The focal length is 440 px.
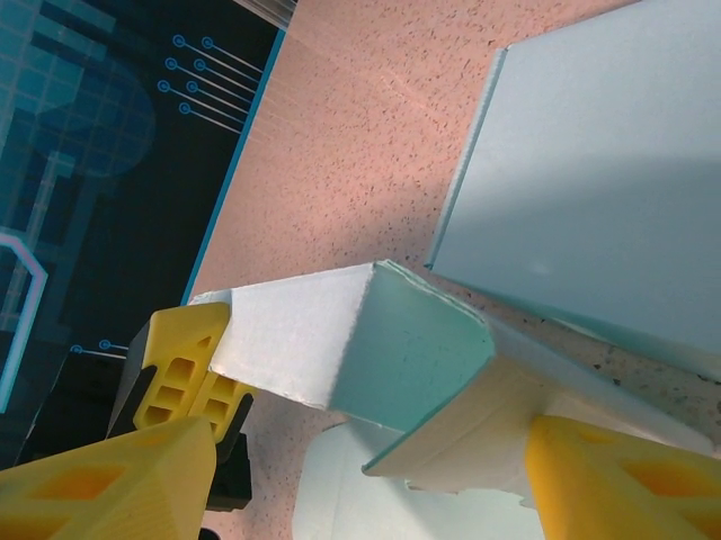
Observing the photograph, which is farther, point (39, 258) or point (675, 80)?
point (39, 258)

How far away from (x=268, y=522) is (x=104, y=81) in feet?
2.187

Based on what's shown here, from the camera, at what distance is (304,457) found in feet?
0.994

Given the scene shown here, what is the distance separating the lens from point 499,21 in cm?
25.7

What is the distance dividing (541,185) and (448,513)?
14.5 cm

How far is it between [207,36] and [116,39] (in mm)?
134

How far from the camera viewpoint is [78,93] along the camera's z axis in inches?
25.58

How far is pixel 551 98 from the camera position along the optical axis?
0.509 feet

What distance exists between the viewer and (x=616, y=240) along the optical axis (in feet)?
0.402

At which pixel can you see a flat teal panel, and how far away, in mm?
(597, 169), 133 mm

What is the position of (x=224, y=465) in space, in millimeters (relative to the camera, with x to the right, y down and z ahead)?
(-70, 97, 222)

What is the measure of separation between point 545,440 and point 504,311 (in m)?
0.120

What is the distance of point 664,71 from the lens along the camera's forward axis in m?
0.124

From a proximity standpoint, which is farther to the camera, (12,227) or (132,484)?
(12,227)

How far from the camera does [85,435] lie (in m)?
0.199

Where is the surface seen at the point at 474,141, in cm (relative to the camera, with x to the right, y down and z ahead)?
(4.7, -5.6, 18.4)

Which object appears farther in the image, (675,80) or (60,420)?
(60,420)

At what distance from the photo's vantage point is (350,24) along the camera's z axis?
0.454 meters
